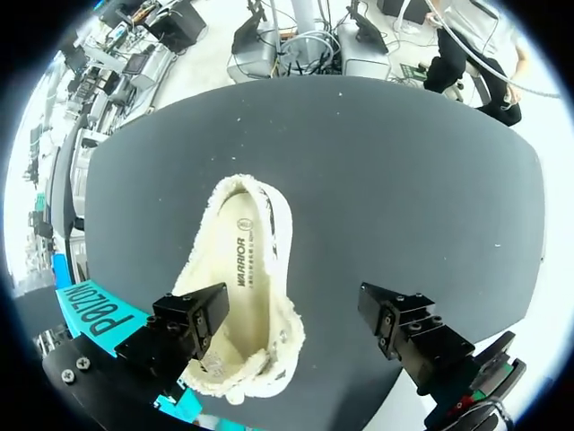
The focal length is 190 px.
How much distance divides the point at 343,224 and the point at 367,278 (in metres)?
0.06

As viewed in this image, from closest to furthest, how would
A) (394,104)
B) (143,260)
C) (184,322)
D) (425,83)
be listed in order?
(184,322), (394,104), (143,260), (425,83)

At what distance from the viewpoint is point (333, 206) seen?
0.19 m

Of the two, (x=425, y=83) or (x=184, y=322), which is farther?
(x=425, y=83)

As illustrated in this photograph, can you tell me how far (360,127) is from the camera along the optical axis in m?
0.18

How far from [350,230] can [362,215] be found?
1.9cm

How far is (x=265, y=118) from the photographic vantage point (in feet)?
0.64

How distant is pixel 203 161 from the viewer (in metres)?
0.21

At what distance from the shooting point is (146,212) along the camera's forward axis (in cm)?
22.9

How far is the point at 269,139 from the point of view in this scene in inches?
7.67

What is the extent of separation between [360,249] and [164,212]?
9.99 inches

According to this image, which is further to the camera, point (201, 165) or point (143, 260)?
point (143, 260)

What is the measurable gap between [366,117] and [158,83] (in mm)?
1926

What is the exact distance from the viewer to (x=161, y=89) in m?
1.08

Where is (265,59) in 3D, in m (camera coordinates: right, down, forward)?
(-0.126, -0.740, 0.632)

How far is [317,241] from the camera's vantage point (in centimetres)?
19.0

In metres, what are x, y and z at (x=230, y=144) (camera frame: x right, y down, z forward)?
(-0.073, -0.090, 0.203)

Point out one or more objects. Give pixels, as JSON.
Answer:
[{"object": "shoe", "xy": [238, 296]}]
